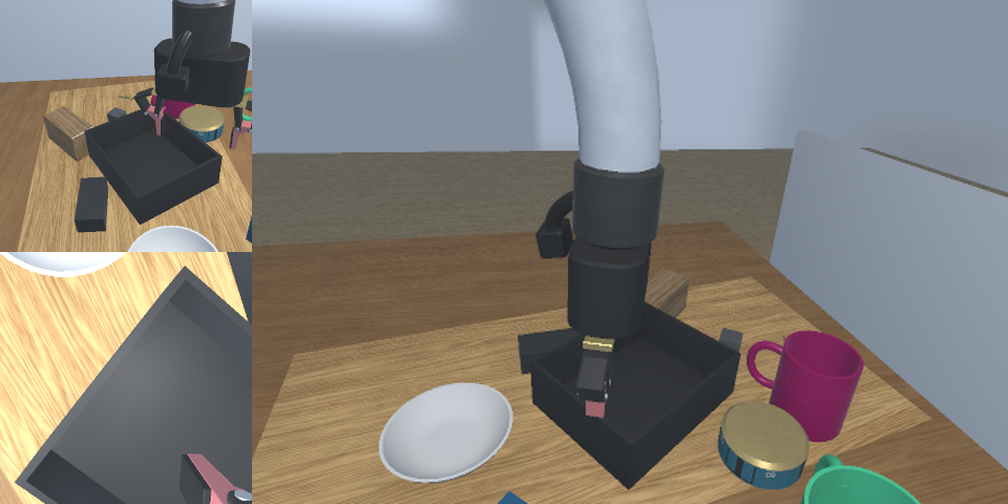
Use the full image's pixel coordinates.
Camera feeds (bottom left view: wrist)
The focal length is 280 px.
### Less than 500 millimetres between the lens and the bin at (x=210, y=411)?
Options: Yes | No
Yes

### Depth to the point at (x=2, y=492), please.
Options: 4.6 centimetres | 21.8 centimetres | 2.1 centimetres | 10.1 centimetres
21.8 centimetres

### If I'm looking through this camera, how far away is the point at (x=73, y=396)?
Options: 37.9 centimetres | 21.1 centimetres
21.1 centimetres

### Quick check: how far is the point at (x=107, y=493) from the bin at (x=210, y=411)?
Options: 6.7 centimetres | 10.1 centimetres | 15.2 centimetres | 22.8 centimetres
10.1 centimetres

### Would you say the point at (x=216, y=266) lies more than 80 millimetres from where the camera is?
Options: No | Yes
Yes

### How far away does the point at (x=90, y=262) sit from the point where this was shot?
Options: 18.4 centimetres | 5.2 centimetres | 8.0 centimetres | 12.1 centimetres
18.4 centimetres

